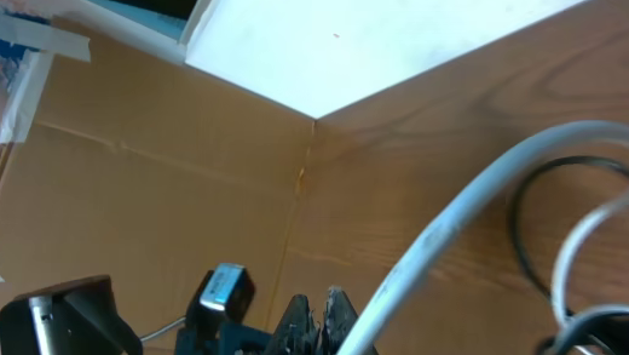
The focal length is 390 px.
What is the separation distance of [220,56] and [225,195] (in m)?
0.303

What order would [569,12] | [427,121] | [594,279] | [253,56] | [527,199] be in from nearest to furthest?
[594,279] < [527,199] < [569,12] < [427,121] < [253,56]

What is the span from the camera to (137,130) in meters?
0.819

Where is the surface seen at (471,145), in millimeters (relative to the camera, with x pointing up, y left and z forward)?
(44, -218, 551)

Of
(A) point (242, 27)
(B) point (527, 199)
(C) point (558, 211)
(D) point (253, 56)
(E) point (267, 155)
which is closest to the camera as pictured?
(C) point (558, 211)

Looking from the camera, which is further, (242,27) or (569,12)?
(242,27)

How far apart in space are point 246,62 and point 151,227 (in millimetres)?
396

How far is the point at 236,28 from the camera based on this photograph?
71.2cm

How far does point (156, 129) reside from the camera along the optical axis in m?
0.838

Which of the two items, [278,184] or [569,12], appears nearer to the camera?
[569,12]

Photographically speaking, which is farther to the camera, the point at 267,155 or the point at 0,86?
the point at 267,155

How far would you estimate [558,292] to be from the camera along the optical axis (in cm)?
39.4

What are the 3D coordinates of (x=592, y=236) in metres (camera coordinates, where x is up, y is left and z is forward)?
(-0.058, -0.273, 0.385)

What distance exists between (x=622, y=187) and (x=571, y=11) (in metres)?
0.235

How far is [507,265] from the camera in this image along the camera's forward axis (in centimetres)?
45.0

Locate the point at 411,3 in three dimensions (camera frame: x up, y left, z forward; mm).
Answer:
(240, -134, 547)

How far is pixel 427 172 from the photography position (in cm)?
61.1

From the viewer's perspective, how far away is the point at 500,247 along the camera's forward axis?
465 mm

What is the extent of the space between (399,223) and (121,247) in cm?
55.3

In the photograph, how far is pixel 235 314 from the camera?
312 millimetres

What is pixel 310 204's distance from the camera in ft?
2.979

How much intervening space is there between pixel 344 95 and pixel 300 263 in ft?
1.244

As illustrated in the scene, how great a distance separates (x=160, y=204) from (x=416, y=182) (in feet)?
1.742
